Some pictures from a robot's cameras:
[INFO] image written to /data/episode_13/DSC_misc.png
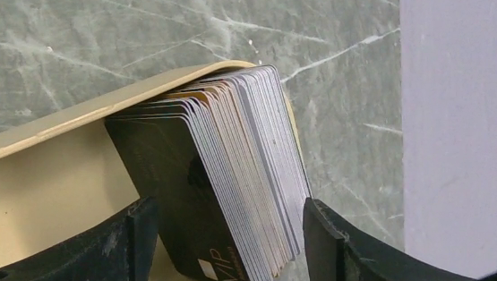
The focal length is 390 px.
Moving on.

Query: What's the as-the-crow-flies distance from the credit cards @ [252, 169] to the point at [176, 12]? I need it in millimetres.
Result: 91mm
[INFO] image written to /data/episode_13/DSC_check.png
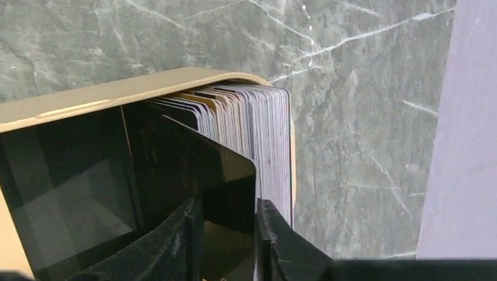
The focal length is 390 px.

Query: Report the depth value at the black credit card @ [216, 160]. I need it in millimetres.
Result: 130mm
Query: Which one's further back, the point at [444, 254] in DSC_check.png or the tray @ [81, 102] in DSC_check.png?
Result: the point at [444, 254] in DSC_check.png
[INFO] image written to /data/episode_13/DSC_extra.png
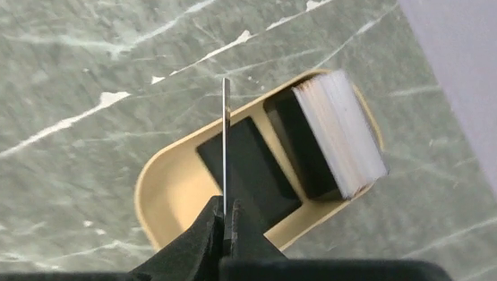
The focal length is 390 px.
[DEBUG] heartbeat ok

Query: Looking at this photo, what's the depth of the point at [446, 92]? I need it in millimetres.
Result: 394mm
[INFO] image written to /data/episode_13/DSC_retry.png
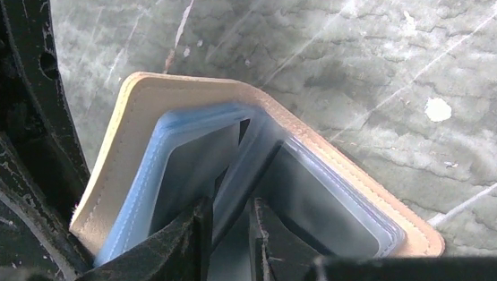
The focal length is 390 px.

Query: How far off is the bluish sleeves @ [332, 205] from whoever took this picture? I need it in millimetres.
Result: 136mm
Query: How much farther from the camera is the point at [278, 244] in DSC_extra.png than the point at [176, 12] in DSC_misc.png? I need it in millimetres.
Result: 108mm
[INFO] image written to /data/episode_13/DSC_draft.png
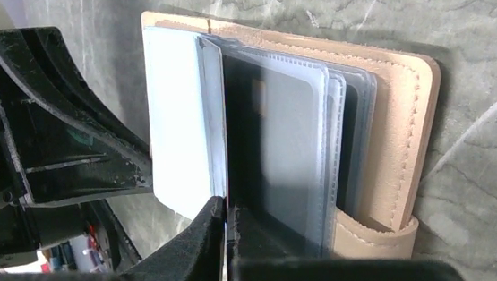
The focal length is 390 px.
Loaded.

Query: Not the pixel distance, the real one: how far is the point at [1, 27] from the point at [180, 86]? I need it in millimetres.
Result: 135mm
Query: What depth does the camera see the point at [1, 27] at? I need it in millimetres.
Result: 233mm
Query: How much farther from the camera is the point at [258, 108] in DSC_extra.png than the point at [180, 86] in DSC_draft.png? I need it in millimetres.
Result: 133mm
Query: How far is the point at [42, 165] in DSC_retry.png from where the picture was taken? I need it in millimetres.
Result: 122mm
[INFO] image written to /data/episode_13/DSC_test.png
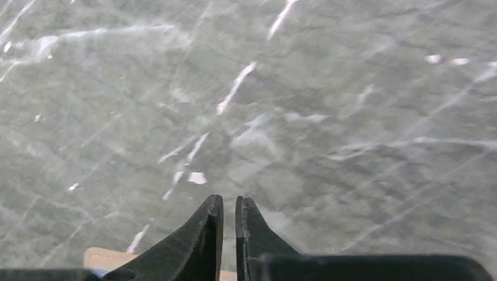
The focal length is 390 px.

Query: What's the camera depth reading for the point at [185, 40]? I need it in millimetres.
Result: 202mm
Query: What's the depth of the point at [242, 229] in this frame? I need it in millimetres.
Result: 106mm
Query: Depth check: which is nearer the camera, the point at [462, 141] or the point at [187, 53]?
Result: the point at [462, 141]
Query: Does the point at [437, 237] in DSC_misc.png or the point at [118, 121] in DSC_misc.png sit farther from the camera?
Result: the point at [437, 237] in DSC_misc.png
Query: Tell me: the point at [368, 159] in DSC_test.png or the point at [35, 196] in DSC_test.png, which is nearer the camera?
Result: the point at [368, 159] in DSC_test.png
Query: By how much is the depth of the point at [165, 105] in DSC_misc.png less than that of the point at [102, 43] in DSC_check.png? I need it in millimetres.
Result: 33mm
